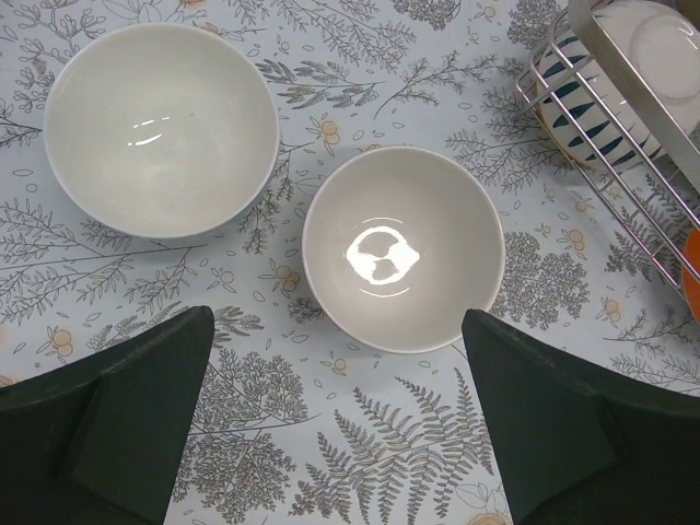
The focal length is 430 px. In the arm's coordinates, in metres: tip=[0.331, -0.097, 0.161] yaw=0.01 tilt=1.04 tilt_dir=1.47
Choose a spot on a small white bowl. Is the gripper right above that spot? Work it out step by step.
Small white bowl: pixel (161, 126)
Spot straight below the gripper: (301, 324)
Gap right in the image ≈ -0.093 m
Gap up in the image ≈ 0.123 m
Image right, in the arm's axes = (cos(yaw), sin(yaw)) = (cos(0.01), sin(0.01)) = (1.000, 0.010)
Image up, in the arm's axes = (-sin(yaw), cos(yaw)) = (-0.010, 1.000)
Move = gap right * image right + gap up * image up = -0.093 * (1.000, 0.010) + 0.123 * (-0.010, 1.000) = (-0.094, 0.122) m
New position = tip + move = (0.331, -0.097) + (-0.094, 0.122) = (0.237, 0.025) m
Distance to move = sqrt((-0.094)^2 + 0.122^2) = 0.154 m
Lined up (within 0.02 m)? 0.154 >= 0.02, so no
